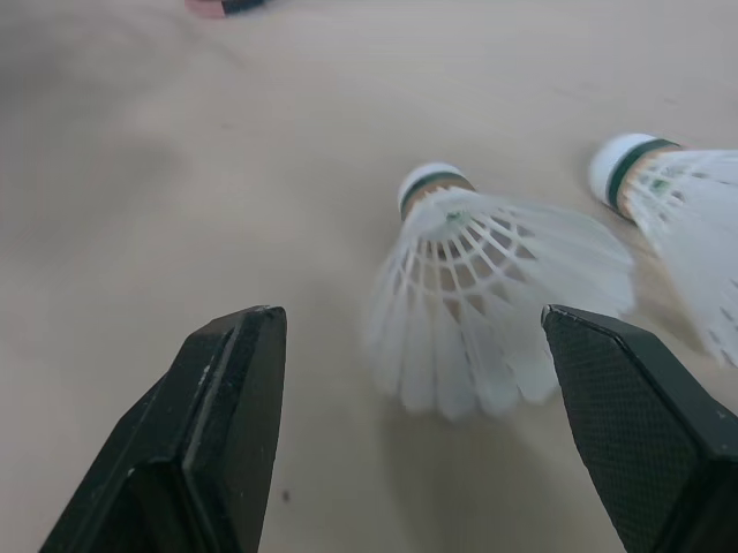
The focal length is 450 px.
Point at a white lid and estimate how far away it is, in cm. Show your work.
Location: (618, 146)
Endpoints: (592, 191), (635, 134)
Span in the image = √((635 - 592)² + (191 - 134)²) = 71 px
Real span ≈ 2.4 cm
Depth = focal length × real span / span in the image = 450 × 2.4 / 71 = 15.2 cm
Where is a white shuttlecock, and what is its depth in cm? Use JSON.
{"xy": [454, 340], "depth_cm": 13.1}
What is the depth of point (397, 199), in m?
0.17
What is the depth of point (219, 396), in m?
0.06
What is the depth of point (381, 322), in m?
0.14
